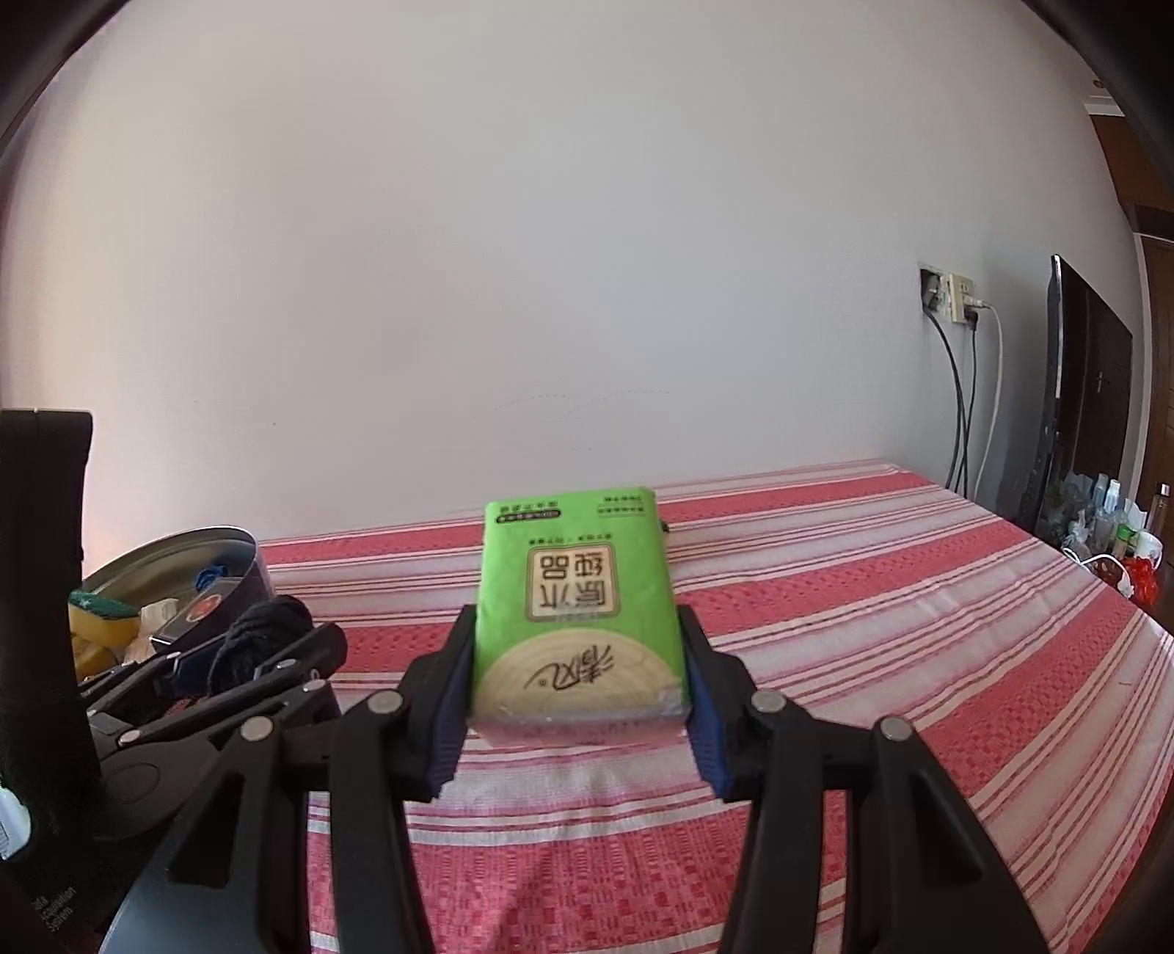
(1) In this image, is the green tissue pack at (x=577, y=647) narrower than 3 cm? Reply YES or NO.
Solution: NO
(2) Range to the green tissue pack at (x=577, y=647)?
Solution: Close to 3.7 in.
